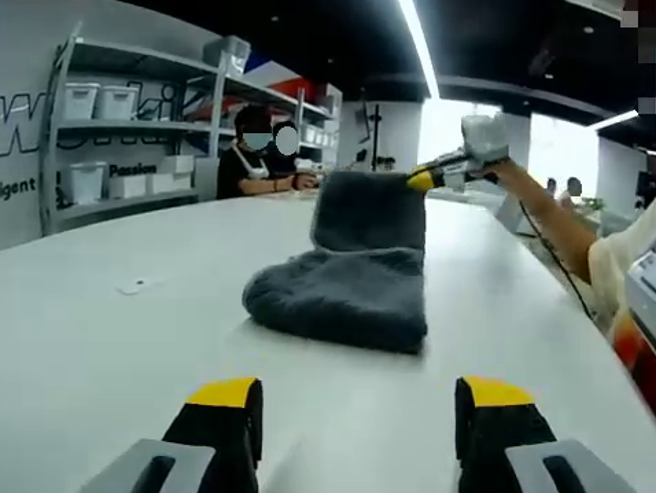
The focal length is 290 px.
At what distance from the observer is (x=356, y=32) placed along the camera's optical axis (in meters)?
3.200

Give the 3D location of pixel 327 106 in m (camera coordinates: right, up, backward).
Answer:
(-0.058, 2.593, -4.972)

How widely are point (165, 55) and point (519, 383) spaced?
266.1 centimetres

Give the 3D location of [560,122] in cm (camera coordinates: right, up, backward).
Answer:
(491.1, 275.3, -435.3)

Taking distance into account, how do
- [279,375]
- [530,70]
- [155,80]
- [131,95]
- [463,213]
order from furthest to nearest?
[530,70], [155,80], [131,95], [463,213], [279,375]

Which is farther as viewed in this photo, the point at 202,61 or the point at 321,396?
the point at 202,61

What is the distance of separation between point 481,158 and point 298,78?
515.8 cm

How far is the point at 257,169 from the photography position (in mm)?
1614

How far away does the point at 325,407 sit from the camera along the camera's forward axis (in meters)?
0.172

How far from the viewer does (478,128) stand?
366 mm

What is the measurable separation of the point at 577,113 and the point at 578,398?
6933 millimetres

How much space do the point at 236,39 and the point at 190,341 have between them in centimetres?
314.5

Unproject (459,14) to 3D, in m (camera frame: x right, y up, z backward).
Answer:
(1.498, 2.874, -2.440)

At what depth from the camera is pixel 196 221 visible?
2.506 ft

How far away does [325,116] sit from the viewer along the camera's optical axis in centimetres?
459.3

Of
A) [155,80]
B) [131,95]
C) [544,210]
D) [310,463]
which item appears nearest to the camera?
[310,463]

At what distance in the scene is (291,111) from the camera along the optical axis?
4270 millimetres

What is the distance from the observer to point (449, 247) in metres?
0.608

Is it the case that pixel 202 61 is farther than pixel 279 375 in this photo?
Yes

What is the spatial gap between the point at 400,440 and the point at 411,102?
22.191 ft

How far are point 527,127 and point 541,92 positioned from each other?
36.86 inches

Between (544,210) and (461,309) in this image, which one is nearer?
(461,309)

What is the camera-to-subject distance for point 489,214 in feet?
4.428
